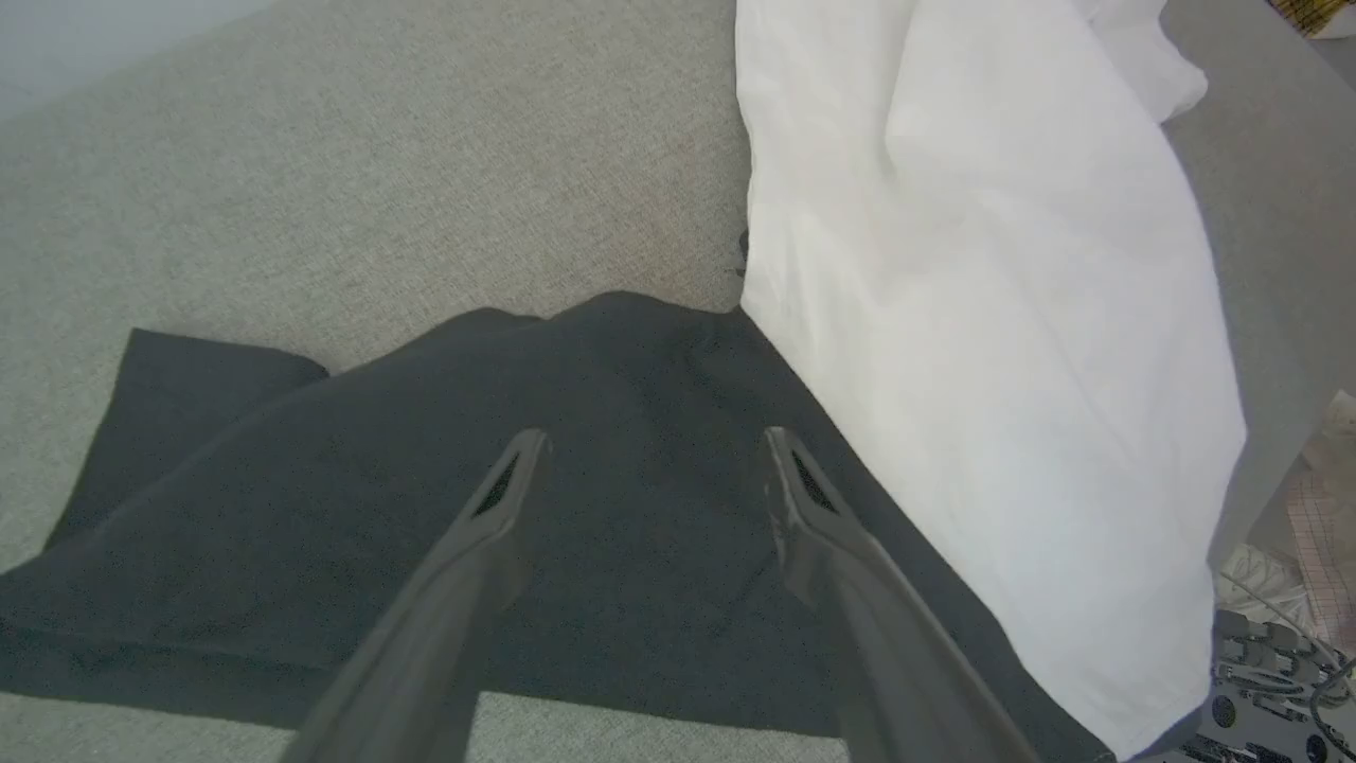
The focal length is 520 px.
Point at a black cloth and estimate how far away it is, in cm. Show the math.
Location: (280, 478)
Edge pixels: (550, 697), (568, 311)
Span in pixels = √((568 − 550)² + (697 − 311)²) = 386 px
Real span ≈ 13.0 cm
Depth = focal length × real span / span in pixels = 520 × 13.0 / 386 = 17.5 cm
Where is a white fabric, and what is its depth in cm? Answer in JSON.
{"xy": [1089, 411], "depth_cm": 16.4}
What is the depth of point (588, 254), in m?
0.210
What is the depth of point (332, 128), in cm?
22.4
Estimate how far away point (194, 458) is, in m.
0.164
